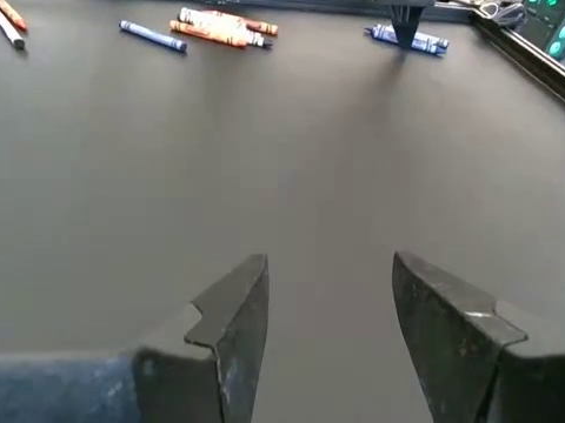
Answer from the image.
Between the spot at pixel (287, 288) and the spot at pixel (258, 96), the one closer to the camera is the spot at pixel (287, 288).
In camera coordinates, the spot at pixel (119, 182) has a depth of 24.6 centimeters.
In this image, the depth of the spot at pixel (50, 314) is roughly 18.0 centimeters.
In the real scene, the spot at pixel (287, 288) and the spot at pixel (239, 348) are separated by 13.1 centimeters, point to point.
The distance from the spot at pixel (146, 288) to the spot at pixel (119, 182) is 8.4 centimeters.
